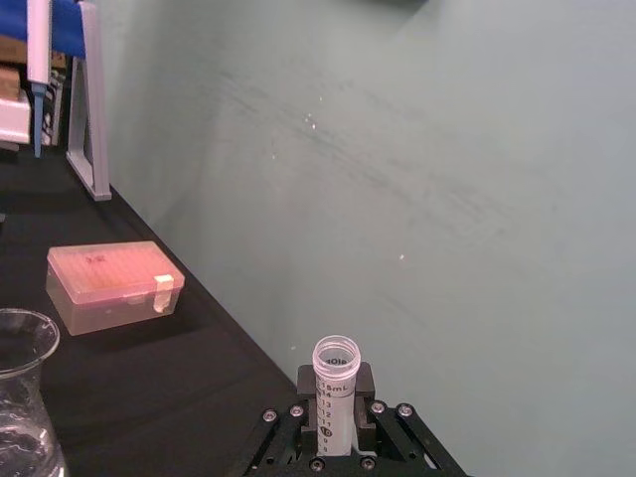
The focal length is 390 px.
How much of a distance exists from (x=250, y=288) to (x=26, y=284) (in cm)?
61.5

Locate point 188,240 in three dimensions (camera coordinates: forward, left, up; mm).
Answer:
(1172, 384, -6)

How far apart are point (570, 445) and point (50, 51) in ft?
3.018

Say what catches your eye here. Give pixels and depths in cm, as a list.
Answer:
- pipette stand (87, 99): 57.4 cm
- test tube (337, 366): 14.4 cm

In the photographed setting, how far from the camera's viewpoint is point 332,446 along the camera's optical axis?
153mm

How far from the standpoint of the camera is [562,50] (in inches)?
21.66

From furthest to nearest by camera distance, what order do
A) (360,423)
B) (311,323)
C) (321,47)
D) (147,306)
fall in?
(311,323), (321,47), (147,306), (360,423)

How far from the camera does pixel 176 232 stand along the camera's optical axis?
1.206m

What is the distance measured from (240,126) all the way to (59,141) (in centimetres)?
88.7

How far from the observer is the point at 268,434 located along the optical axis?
12.1 centimetres

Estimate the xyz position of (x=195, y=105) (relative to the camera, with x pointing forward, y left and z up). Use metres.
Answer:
(1.084, 0.337, 0.371)

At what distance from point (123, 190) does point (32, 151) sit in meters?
0.746

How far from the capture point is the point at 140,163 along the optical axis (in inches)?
51.36

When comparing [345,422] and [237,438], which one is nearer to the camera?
[345,422]

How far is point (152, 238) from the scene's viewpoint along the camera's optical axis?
1.934 ft

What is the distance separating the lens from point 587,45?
20.93 inches

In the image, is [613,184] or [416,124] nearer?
[613,184]

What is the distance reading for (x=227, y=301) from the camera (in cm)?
108.4
